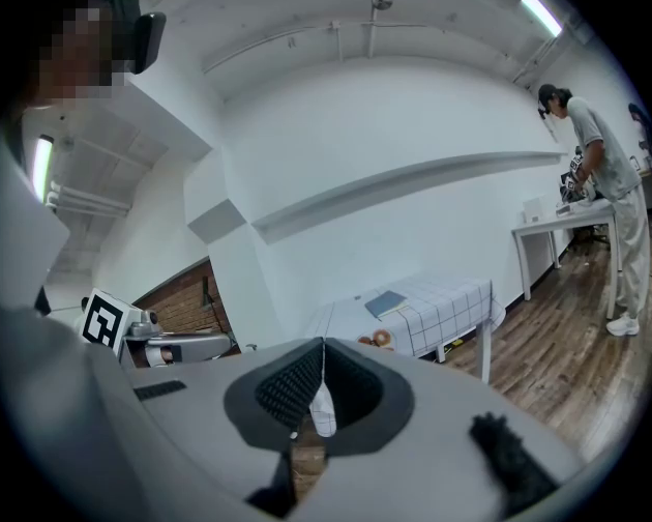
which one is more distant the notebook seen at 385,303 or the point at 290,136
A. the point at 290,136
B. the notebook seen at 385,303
A

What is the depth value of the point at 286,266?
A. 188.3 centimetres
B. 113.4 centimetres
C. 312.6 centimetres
B

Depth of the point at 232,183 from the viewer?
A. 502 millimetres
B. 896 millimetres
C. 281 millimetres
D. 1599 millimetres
B

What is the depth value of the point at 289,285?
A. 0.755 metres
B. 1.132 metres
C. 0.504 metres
B

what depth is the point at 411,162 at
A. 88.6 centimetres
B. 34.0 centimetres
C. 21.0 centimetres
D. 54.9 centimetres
A

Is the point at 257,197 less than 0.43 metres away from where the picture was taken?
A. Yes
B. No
B

